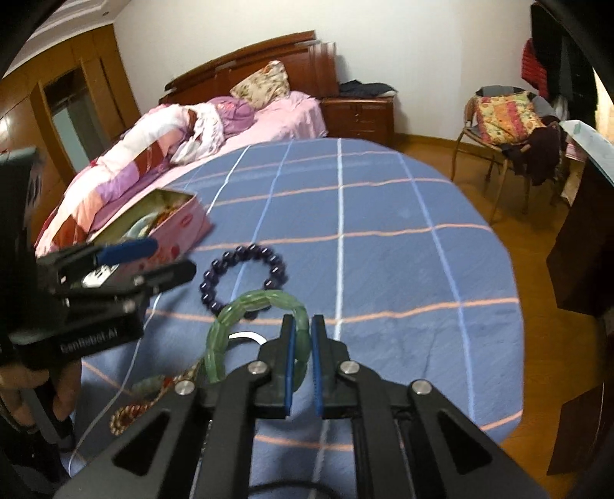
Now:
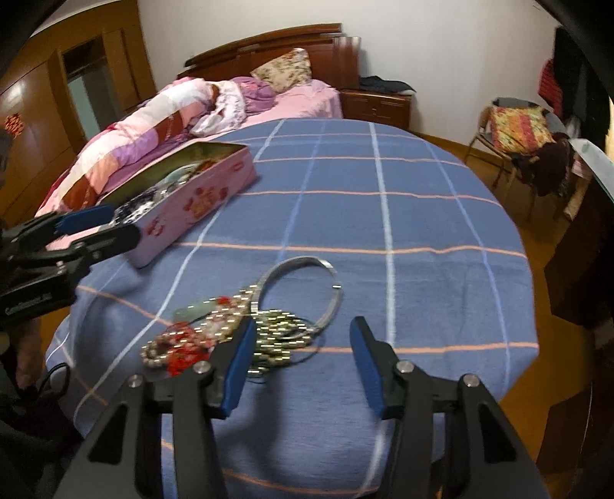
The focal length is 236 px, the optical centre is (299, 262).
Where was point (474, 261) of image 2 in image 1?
[445, 326]
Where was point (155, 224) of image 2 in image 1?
hidden
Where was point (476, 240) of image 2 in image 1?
[451, 292]
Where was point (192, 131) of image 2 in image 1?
[172, 160]
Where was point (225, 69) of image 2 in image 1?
[204, 90]
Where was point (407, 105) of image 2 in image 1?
[389, 107]
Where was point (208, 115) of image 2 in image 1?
[186, 142]
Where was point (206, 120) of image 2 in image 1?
[185, 147]
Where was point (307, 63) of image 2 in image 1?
[284, 76]
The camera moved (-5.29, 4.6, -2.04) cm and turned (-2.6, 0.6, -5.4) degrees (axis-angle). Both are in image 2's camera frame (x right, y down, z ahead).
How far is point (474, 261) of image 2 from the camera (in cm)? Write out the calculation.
Match in image 1: (445, 326)
Lens distortion: too large to triangulate
Depth by eye ≈ 15.9 cm
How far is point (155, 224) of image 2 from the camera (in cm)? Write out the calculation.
Match in image 1: hidden, so can't triangulate
Depth by eye ≈ 20.6 cm
